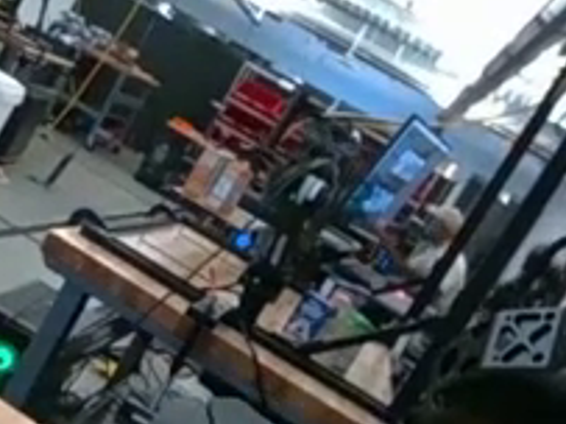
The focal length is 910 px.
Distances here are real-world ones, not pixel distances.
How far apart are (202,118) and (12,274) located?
1.827 metres

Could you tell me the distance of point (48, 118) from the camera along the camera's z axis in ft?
19.222

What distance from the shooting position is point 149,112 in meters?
5.733

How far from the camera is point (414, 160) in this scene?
10.183 feet

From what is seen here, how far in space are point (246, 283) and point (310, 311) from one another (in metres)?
0.179

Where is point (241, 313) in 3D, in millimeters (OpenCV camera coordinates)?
(-90, 209, 1853)

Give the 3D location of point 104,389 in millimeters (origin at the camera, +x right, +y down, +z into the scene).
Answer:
(-572, 566, 2817)

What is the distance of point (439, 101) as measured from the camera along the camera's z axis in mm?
5386

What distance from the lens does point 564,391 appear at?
1.534 ft

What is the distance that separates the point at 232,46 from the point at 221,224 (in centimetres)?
352.5

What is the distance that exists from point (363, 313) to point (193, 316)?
1.860 feet

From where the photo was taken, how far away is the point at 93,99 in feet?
19.149

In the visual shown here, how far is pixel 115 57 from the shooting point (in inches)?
221.68

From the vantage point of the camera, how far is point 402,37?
537.6cm

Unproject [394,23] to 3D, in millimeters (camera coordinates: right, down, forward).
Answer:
(596, -1049, 5370)

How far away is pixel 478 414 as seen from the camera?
0.506 metres
